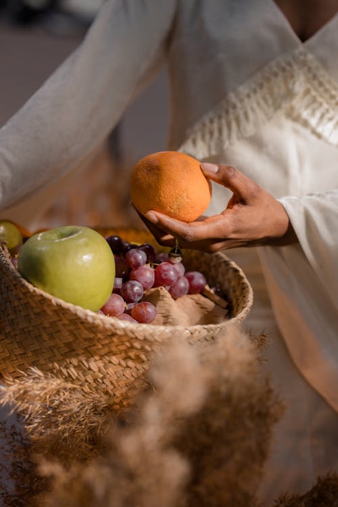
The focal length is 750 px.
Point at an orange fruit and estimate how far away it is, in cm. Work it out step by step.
Pixel: (170, 186)
Opposite edges: (131, 174), (210, 198)
Size in pixels = sqrt((210 - 131)^2 + (198 - 174)^2) = 83 px
Real size: about 7.5 cm
Distance = focal length * real size / size in pixels = 750 * 7.5 / 83 = 67.8 cm
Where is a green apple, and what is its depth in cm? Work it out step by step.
Pixel: (69, 265)
Opposite edges: (22, 246), (113, 282)
Size in pixels = sqrt((113 - 22)^2 + (282 - 246)^2) = 98 px
Real size: about 8.5 cm
Distance = focal length * real size / size in pixels = 750 * 8.5 / 98 = 65.1 cm
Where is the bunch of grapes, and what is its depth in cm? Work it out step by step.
Pixel: (145, 278)
Opposite edges: (114, 283), (201, 274)
Size in pixels = sqrt((201 - 114)^2 + (283 - 274)^2) = 87 px
Real size: about 8.5 cm
Distance = focal length * real size / size in pixels = 750 * 8.5 / 87 = 73.3 cm
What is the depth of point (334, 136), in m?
0.874
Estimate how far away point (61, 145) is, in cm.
82.9
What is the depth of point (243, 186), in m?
0.696
